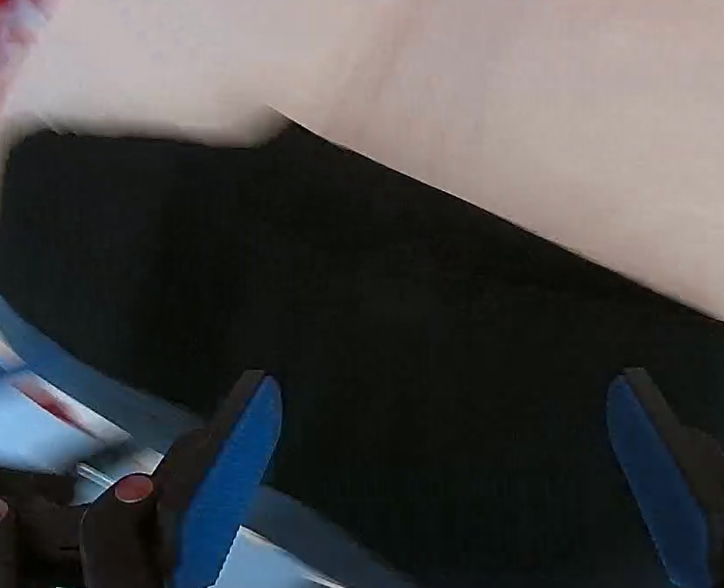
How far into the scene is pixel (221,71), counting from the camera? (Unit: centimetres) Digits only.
36.0
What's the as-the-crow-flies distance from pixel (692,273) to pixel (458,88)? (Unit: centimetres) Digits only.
15.3
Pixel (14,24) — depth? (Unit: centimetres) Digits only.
54.8
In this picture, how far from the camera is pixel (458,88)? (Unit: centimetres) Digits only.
26.9
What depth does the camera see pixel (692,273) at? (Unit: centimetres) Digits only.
20.6
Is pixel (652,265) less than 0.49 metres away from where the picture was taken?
Yes
